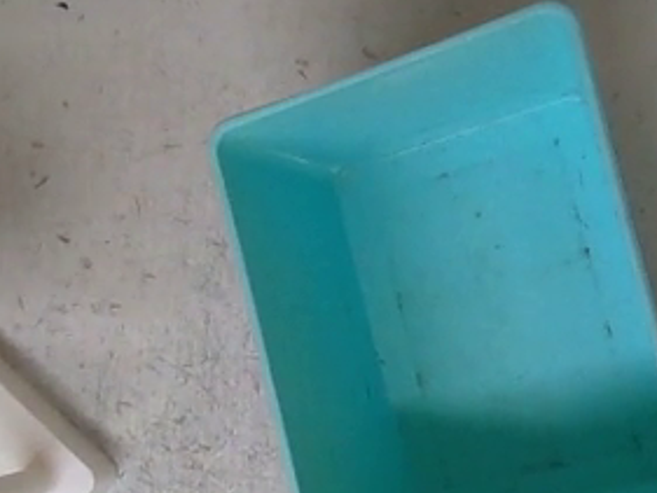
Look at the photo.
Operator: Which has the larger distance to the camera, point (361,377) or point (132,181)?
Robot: Point (132,181)
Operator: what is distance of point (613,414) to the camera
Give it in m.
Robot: 0.280 metres
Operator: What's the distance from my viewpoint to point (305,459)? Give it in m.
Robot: 0.255 metres
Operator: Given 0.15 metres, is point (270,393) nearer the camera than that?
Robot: No
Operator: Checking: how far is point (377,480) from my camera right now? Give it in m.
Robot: 0.287 metres
